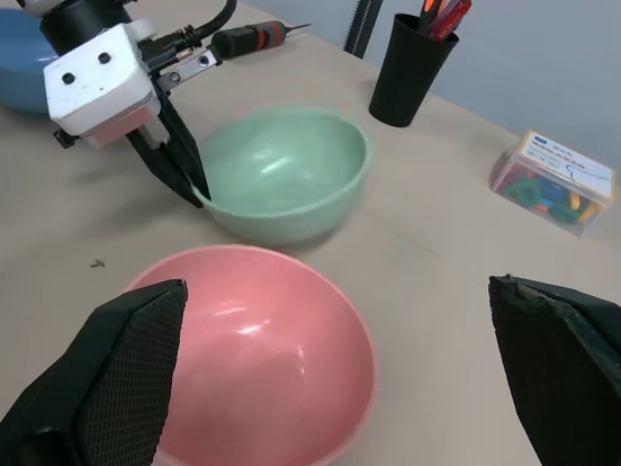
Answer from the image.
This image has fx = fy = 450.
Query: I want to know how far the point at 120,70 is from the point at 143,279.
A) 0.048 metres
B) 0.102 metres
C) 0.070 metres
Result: B)
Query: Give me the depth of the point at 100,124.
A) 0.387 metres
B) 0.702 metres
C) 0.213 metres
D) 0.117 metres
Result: C)
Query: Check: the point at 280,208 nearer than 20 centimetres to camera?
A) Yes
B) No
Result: B)
